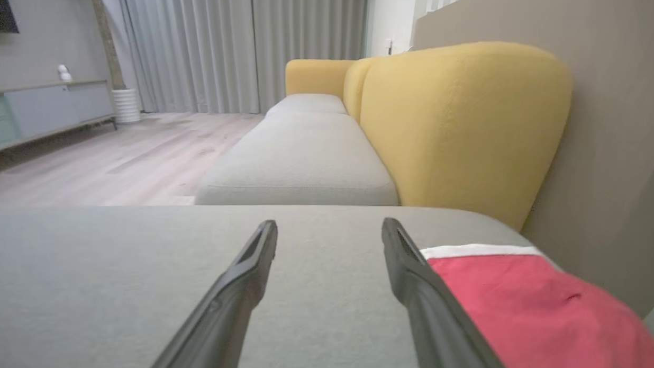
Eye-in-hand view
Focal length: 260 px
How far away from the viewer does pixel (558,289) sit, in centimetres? approximately 24.2 cm
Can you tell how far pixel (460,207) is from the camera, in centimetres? approximately 64.5 cm
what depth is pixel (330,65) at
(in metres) approximately 2.804 m
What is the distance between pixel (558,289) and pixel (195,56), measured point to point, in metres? approximately 4.209 m
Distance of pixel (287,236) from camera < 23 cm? no
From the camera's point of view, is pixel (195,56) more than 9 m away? no
